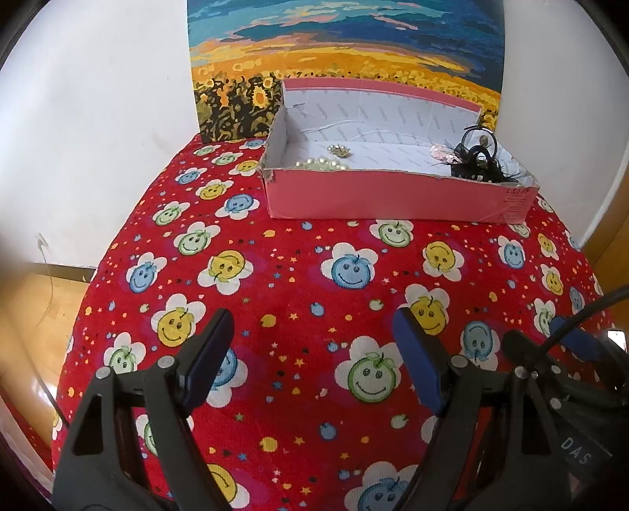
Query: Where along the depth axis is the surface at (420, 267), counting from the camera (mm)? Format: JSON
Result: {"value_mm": 161}
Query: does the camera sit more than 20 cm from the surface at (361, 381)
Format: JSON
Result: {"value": false}
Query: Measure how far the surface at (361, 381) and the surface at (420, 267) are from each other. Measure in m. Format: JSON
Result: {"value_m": 0.091}
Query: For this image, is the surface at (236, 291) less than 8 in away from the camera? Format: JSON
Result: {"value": true}
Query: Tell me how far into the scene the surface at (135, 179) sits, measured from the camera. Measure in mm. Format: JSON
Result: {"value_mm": 425}
